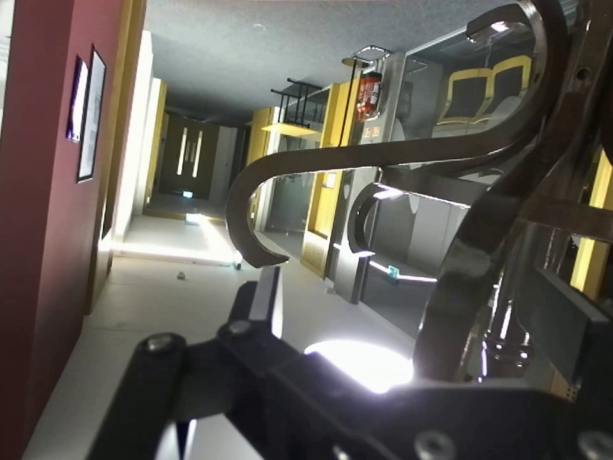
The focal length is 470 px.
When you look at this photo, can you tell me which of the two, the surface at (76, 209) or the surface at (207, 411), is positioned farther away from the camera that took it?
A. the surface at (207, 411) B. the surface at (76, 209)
B
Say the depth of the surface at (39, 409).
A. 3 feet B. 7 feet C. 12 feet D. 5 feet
B
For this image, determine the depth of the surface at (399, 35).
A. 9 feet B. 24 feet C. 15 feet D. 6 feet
C
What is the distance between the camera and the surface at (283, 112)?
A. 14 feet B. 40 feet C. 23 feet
C
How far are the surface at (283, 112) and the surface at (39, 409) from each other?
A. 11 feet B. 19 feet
B
